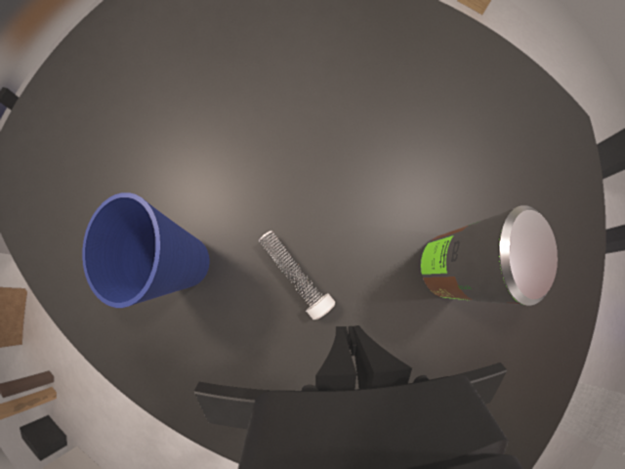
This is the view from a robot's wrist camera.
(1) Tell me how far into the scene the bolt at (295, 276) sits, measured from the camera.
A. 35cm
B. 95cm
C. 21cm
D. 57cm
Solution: C. 21cm
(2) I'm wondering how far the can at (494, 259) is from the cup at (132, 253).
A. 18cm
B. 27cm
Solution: B. 27cm
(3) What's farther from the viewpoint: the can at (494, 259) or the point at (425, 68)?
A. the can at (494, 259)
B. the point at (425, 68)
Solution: B. the point at (425, 68)
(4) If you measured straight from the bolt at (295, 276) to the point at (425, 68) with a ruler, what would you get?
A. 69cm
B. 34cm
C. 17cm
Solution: B. 34cm
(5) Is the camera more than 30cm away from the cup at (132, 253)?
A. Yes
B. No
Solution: B. No
